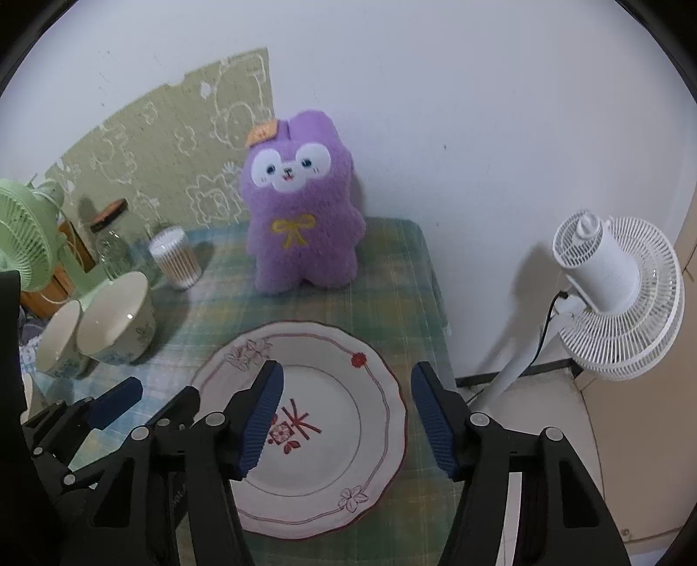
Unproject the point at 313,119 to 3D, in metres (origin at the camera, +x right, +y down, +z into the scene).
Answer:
(-0.040, -0.215, 0.272)

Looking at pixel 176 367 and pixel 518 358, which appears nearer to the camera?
pixel 176 367

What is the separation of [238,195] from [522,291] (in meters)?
0.61

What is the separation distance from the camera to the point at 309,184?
0.26 m

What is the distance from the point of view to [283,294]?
30.2cm

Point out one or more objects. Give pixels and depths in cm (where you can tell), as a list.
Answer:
- white floor fan (610, 301)
- plate (331, 357): 21.9 cm

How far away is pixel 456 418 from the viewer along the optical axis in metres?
0.08

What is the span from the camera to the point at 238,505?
131 mm

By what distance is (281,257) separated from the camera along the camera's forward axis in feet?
0.88

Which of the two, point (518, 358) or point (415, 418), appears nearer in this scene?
point (415, 418)

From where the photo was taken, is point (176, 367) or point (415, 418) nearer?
point (415, 418)

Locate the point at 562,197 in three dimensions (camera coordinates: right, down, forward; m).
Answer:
(0.393, -0.182, 0.345)

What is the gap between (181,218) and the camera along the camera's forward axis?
1.298 ft

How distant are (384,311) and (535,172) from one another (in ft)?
1.15

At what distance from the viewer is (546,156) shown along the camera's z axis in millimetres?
298

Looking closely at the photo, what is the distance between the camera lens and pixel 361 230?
294mm

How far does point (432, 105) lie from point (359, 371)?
33.5cm

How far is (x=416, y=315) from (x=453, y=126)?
26.6 centimetres
